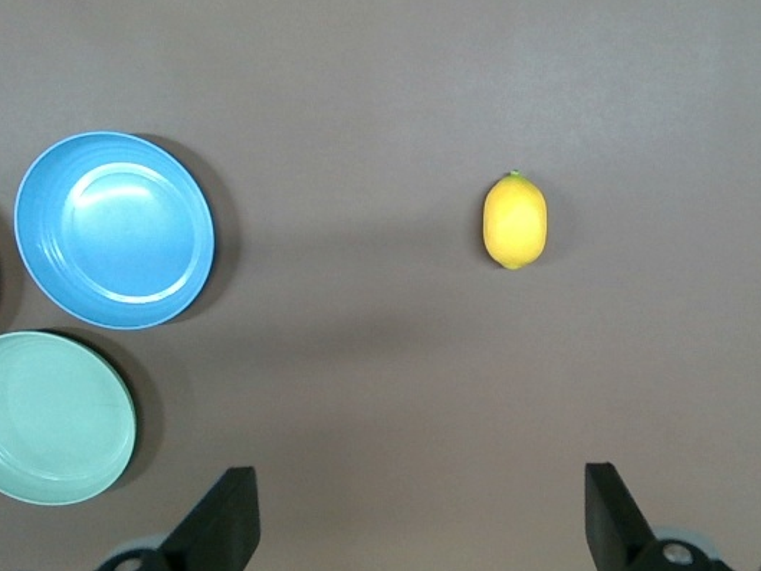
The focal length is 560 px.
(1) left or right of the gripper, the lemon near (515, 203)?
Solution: Right.
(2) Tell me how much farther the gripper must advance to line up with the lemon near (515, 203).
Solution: 13 in.
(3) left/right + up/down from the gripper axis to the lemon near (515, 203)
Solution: Right 3 in, up 3 in.
